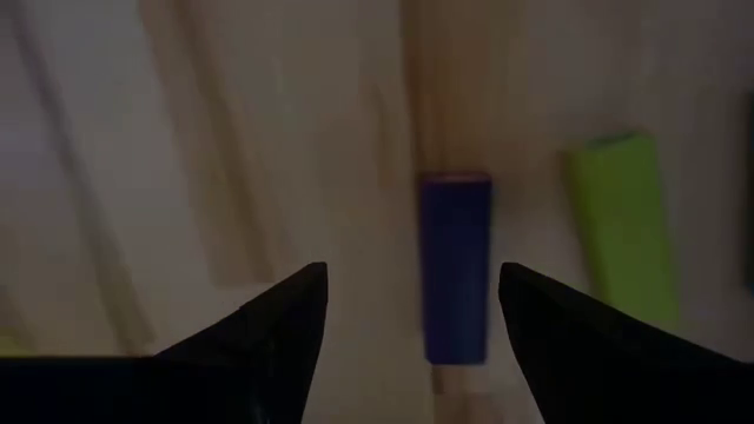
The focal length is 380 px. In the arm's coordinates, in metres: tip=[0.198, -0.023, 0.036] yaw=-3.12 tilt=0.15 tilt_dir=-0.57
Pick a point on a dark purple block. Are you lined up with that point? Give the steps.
Dark purple block: pixel (454, 265)
Going straight down, the gripper lands at: (418, 240)
Gap right in the picture ≈ 0.014 m
Gap up in the picture ≈ -0.008 m
Picture right, in the arm's axes = (cos(yaw), sin(yaw)) = (cos(-3.12), sin(-3.12)) = (-1.000, -0.022)
Picture up, in the arm's axes = (-sin(yaw), cos(yaw)) = (0.022, -1.000)
Move = gap right * picture right + gap up * picture up = 0.014 * (-1.000, -0.022) + (-0.008) * (0.022, -1.000) = (-0.014, 0.008) m
New position = tip + move = (0.198, -0.023) + (-0.014, 0.008) = (0.184, -0.015) m
Length of the move = sqrt((-0.014)^2 + 0.008^2) = 0.016 m
Lined up (within 0.02 m)? 0.016 < 0.02, so yes
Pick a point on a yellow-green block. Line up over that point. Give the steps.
Yellow-green block: pixel (622, 230)
Going straight down, the gripper lands at: (418, 240)
Gap right in the picture ≈ 0.068 m
Gap up in the picture ≈ 0.009 m
Picture right, in the arm's axes = (cos(yaw), sin(yaw)) = (cos(-3.12), sin(-3.12)) = (-1.000, -0.022)
Picture up, in the arm's axes = (-sin(yaw), cos(yaw)) = (0.022, -1.000)
Move = gap right * picture right + gap up * picture up = 0.068 * (-1.000, -0.022) + 0.009 * (0.022, -1.000) = (-0.068, -0.010) m
New position = tip + move = (0.198, -0.023) + (-0.068, -0.010) = (0.130, -0.033) m
Length of the move = sqrt((-0.068)^2 + (-0.010)^2) = 0.069 m
Already lined up (within 0.02 m)? 0.069 >= 0.02, so no
